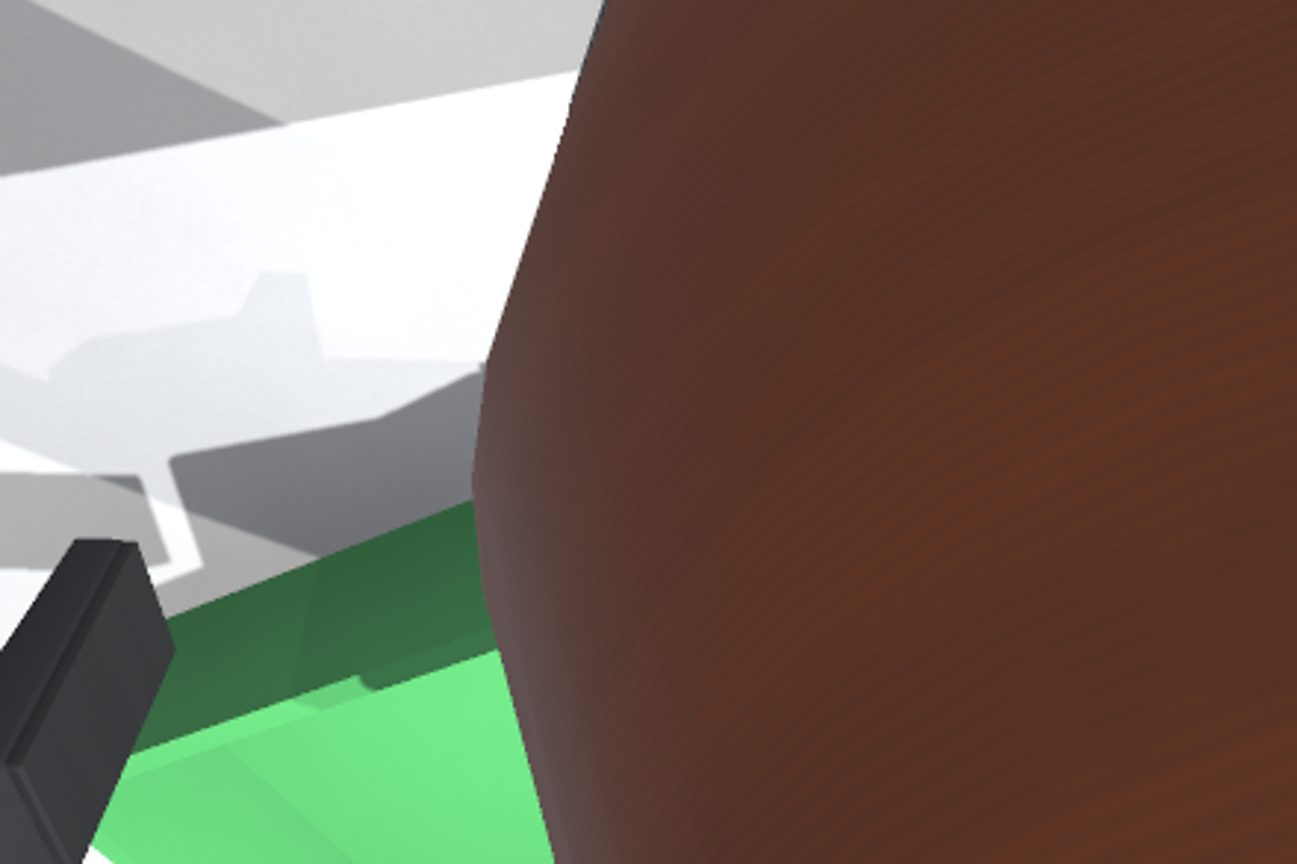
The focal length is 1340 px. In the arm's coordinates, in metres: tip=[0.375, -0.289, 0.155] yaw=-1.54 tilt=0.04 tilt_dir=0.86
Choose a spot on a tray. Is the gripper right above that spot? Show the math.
Tray: pixel (358, 803)
Where the gripper would land: (757, 256)
Error right in the picture: about -0.068 m
Error up in the picture: about -0.114 m
Picture right, in the arm's axes = (cos(yaw), sin(yaw)) = (cos(-1.54), sin(-1.54)) = (0.031, -1.000)
Picture up, in the arm's axes = (-sin(yaw), cos(yaw)) = (1.000, 0.031)
Move = error right * picture right + error up * picture up = -0.068 * (0.031, -1.000) + (-0.114) * (1.000, 0.031) = (-0.116, 0.064) m
New position = tip + move = (0.375, -0.289) + (-0.116, 0.064) = (0.259, -0.225) m
Distance to move = sqrt((-0.116)^2 + 0.064^2) = 0.132 m
Lined up (within 0.02 m)? 0.132 >= 0.02, so no
